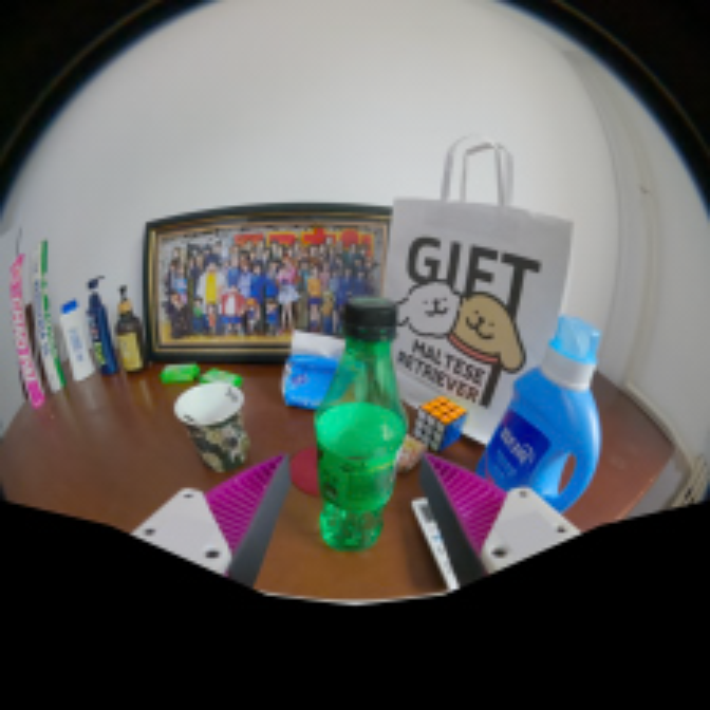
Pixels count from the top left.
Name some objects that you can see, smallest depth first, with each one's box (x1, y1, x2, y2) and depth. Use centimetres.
1. green plastic bottle: [314, 298, 409, 552]; 16.3 cm
2. blue detergent bottle: [475, 317, 602, 513]; 20.7 cm
3. white remote control: [412, 498, 460, 590]; 27.3 cm
4. red round coaster: [288, 447, 320, 498]; 34.1 cm
5. paper cup: [174, 384, 250, 472]; 34.8 cm
6. white gift bag: [384, 136, 571, 444]; 35.3 cm
7. rubik's cube: [412, 396, 466, 450]; 37.0 cm
8. brown pump bottle: [114, 285, 146, 371]; 46.4 cm
9. blue white packet: [282, 330, 345, 409]; 46.4 cm
10. green wrapped snack: [162, 365, 200, 384]; 49.7 cm
11. framed group photo: [143, 203, 390, 361]; 55.6 cm

